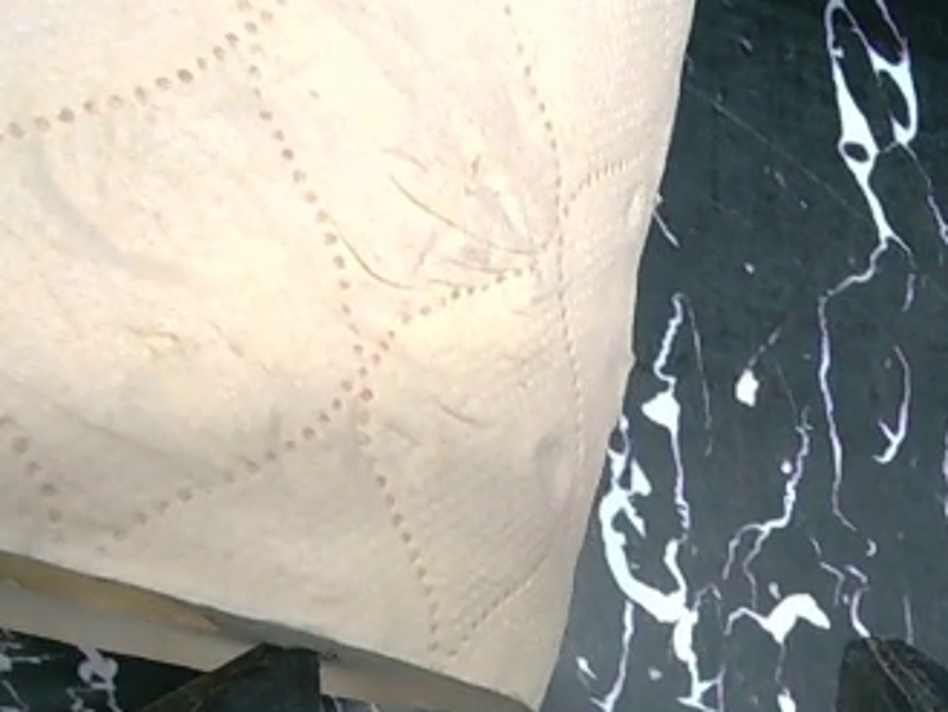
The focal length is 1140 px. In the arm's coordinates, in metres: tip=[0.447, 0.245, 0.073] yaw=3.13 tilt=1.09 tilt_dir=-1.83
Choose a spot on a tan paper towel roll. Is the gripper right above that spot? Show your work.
Tan paper towel roll: at (185, 200)
Where the gripper would land: (452, 669)
Error right in the image ≈ -0.053 m
Error up in the image ≈ 0.034 m
Image right, in the arm's axes = (cos(yaw), sin(yaw)) = (cos(3.13), sin(3.13)) = (-1.000, 0.012)
Image up, in the arm's axes = (-sin(yaw), cos(yaw)) = (-0.012, -1.000)
Move = error right × image right + error up × image up = -0.053 × (-1.000, 0.012) + 0.034 × (-0.012, -1.000) = (0.053, -0.035) m
Goal = tip + move = (0.447, 0.245) + (0.053, -0.035) = (0.500, 0.210) m
Distance to move = √(0.053² + (-0.035)²) = 0.064 m
Lined up (within 0.02 m)? 0.064 ≥ 0.02, so no
